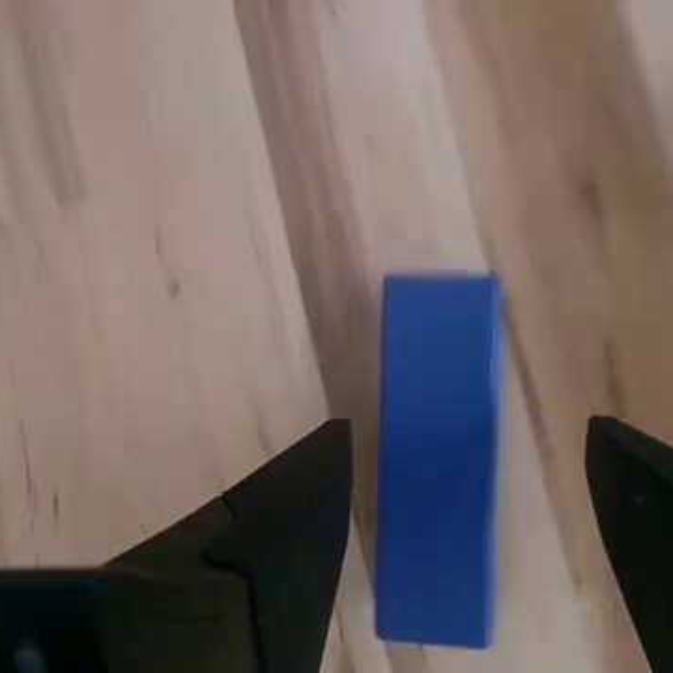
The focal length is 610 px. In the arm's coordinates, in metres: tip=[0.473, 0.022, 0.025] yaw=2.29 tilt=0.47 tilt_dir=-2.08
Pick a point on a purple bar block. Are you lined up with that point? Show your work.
Purple bar block: at (436, 466)
Where the gripper would land: (483, 436)
Gap right in the image ≈ -0.010 m
Gap up in the image ≈ -0.006 m
Image right, in the arm's axes = (cos(yaw), sin(yaw)) = (cos(2.29), sin(2.29)) = (-0.659, 0.752)
Image up, in the arm's axes = (-sin(yaw), cos(yaw)) = (-0.752, -0.659)
Move = gap right × image right + gap up × image up = -0.010 × (-0.659, 0.752) + (-0.006) × (-0.752, -0.659) = (0.011, -0.004) m
New position = tip + move = (0.473, 0.022) + (0.011, -0.004) = (0.484, 0.018) m
Length of the move = √(0.011² + (-0.004)²) = 0.012 m
Lined up (within 0.02 m)? 0.012 < 0.02, so yes
